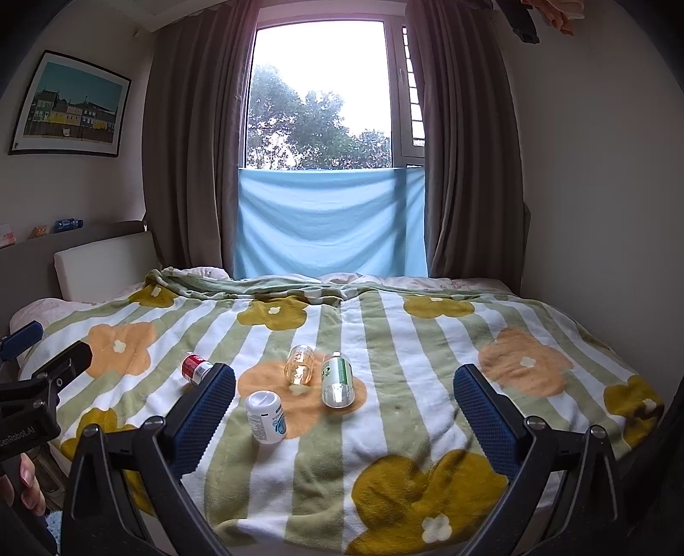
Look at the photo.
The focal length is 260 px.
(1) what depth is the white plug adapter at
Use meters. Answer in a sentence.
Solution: I can't answer that: there isn't a white plug adapter in the photo.
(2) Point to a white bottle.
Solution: <266, 417>
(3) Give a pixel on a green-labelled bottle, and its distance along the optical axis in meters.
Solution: <337, 380>, 0.46 m
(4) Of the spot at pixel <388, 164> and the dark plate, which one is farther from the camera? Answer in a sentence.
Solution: I don't see a dark plate.
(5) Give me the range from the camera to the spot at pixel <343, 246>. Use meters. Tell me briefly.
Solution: Roughly 1.44 m.
